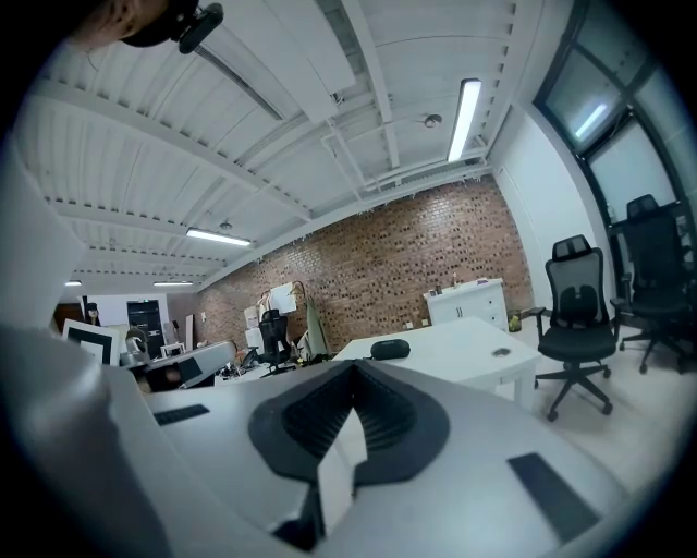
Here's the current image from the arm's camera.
What's the range from the camera to the case at 389,350 (m)?
Answer: 0.64 meters
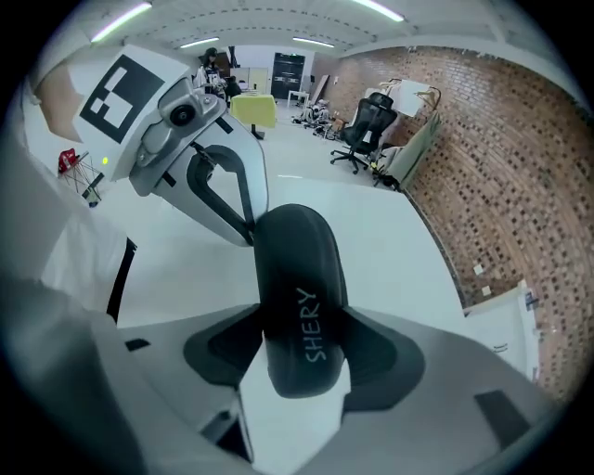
What's the range from the camera to pixel 368,198 (m)?
Answer: 0.30 meters
